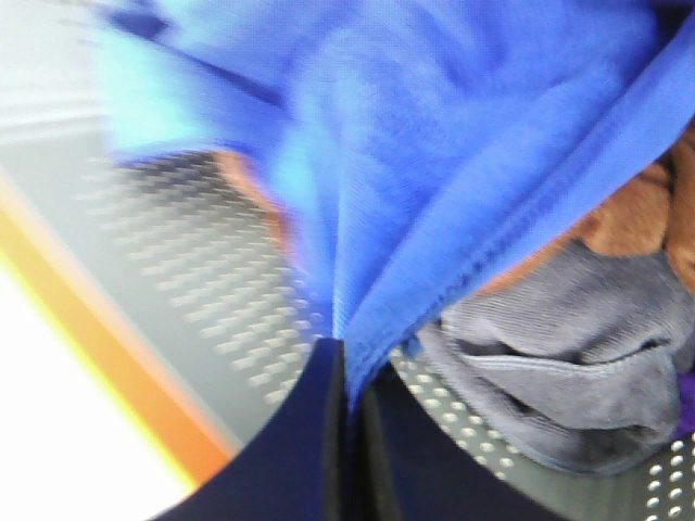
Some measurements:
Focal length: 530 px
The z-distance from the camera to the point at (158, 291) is 24 cm.
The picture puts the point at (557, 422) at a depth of 25 cm.
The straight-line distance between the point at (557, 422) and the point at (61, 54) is 30 cm.
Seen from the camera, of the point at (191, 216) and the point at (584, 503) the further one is the point at (191, 216).
